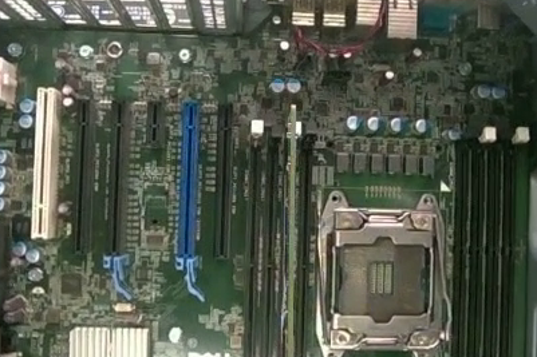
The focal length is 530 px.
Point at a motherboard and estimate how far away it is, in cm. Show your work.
Pixel: (226, 205)
Opposite edges: (13, 255), (524, 237)
Apparent size = sqrt((524 - 13)^2 + (255 - 237)^2) = 511 px
Actual size: about 30.3 cm
Depth = focal length * actual size / apparent size = 530 * 30.3 / 511 = 31.4 cm
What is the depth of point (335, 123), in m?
0.318
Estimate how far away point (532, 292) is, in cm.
31.7
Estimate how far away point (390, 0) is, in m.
0.292
